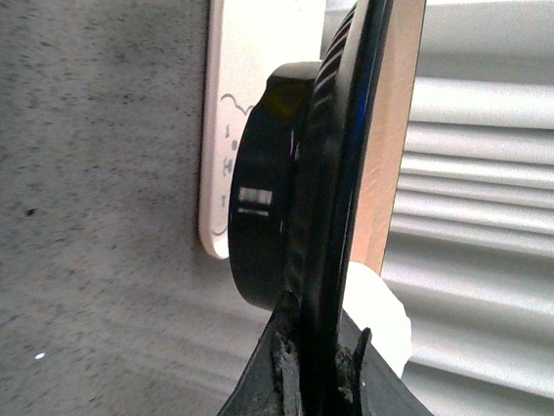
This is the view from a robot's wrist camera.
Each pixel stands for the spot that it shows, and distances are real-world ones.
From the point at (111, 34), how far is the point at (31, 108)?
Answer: Roughly 0.058 m in a straight line.
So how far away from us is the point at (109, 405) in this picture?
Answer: Its depth is about 0.214 m.
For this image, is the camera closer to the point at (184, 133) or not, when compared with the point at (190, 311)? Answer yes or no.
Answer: yes
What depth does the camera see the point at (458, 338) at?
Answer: The camera is 0.557 m from the point at (458, 338).
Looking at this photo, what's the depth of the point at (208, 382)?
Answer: That's 0.350 m.
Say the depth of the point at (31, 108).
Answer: It's roughly 0.144 m from the lens.
